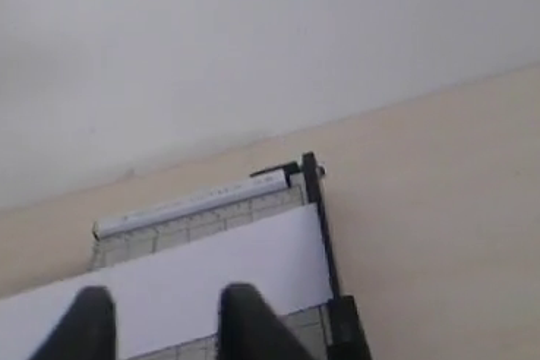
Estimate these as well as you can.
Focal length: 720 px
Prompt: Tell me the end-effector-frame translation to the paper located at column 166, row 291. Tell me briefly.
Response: Shift 0.2 cm right, 19.8 cm down and 32.9 cm forward.

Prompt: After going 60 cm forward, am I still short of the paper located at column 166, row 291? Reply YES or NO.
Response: NO

